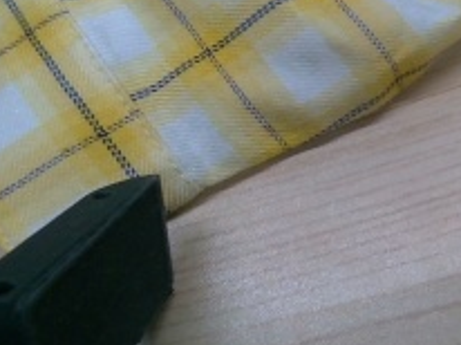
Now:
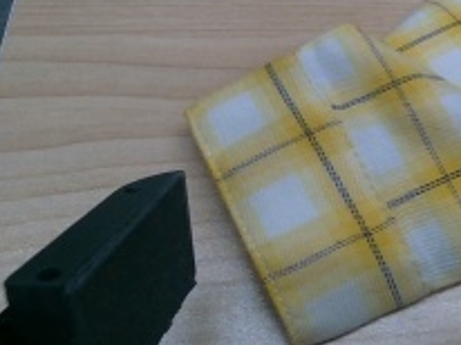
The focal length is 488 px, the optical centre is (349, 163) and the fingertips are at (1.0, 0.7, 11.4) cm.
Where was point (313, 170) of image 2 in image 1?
[34, 74]
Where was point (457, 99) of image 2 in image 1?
out of view
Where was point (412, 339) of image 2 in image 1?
[185, 248]
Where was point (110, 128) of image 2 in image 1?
out of view
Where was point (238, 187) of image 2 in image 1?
out of view
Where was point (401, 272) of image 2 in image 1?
[153, 171]
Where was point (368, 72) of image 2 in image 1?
out of view
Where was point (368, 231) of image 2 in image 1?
[103, 131]
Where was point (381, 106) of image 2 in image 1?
out of view
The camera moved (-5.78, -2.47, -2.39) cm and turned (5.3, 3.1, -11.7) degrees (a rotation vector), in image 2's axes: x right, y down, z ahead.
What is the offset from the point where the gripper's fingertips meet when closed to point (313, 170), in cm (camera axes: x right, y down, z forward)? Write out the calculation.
Same point in image 1: (34, 74)
Lens distortion: small
Without the rotation = (34, 74) rotated by (-5.3, -3.1, 11.7) degrees = (23, 52)
Parallax in x = 23 - 313 = -290 px
Pixels from centre = 23 - 349 = -326 px
Depth = (focal length * move right - pixels from centre * move ahead) / parallax = (488 * (-5.78) - (-326) * (-2.39)) / (-290) = (-2820.64 - 779.14) / (-290) = -3599.78 / (-290) = 12.4 cm
Right of the camera = (x - centre x) * depth / focal length = (313 - 349) * 12.4 / 488 = -0.9 cm
Down from the camera = (y - centre y) * depth / focal length = (170 - 163) * 12.4 / 488 = 0.2 cm
Offset = (right, down, depth) - fingertips = (-0.9, 0.2, 12.4) - (1.0, 0.7, 11.4) = (-1.9, -0.5, 1.0) cm
Between the fingers? maybe
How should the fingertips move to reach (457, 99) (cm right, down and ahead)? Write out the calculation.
Same point in image 1: out of view, so can't triangulate
Depth ~ 13.3 cm
Right of the camera = (x - centre x) * depth / focal length = (457 - 349) * 13.3 / 488 = 2.9 cm
Down from the camera = (y - centre y) * depth / focal length = (99 - 163) * 13.3 / 488 = -1.7 cm
Offset = (right, down, depth) - fingertips = (2.9, -1.7, 13.3) - (1.0, 0.7, 11.4) = (1.9, -2.4, 1.9) cm
Between the fingers? no
